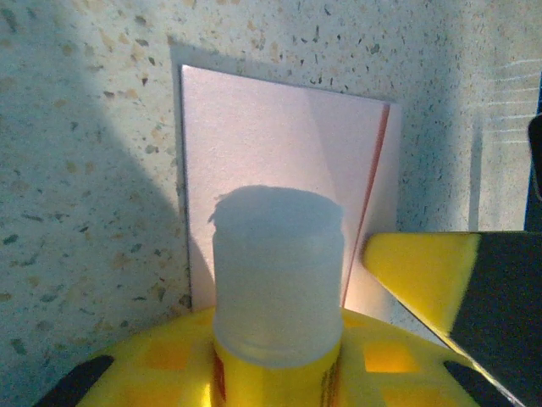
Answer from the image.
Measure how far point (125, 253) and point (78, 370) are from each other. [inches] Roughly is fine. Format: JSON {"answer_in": 1}
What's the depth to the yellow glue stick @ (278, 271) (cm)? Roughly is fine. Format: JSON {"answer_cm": 6}
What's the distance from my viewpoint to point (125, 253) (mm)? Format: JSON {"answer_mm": 74}
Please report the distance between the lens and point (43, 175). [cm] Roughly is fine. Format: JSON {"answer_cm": 6}
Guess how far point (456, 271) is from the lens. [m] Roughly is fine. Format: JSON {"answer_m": 0.11}
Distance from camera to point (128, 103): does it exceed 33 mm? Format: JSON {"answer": true}
